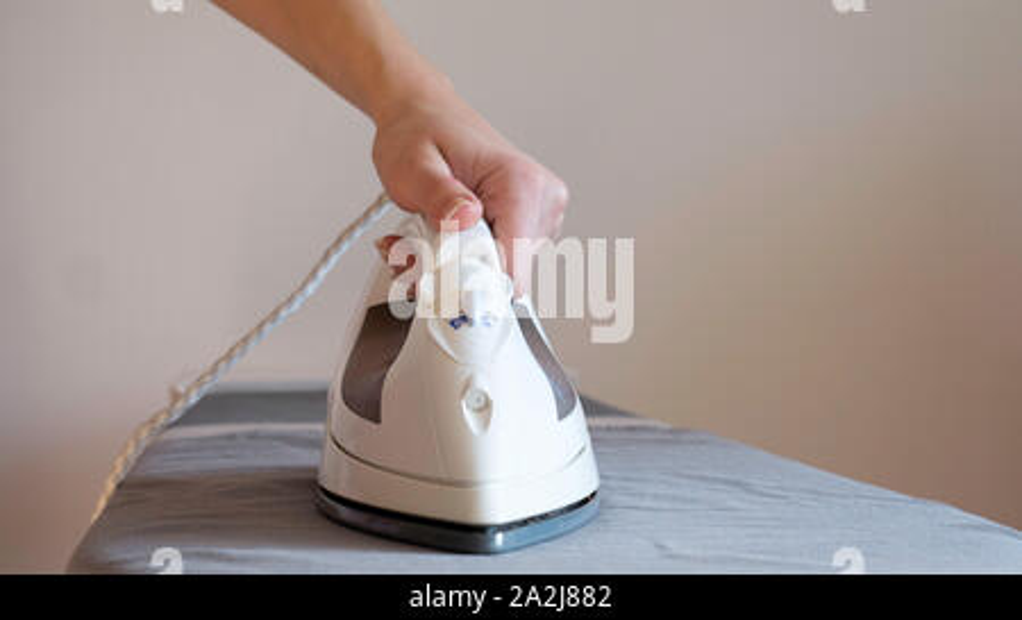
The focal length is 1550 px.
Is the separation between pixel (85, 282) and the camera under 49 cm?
Nope.
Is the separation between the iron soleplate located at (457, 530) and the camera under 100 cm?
Yep.
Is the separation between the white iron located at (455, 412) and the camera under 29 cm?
Nope.
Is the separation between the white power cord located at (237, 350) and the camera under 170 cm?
Yep.
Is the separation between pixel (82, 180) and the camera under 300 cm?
Yep.
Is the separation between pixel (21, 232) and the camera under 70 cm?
Nope.
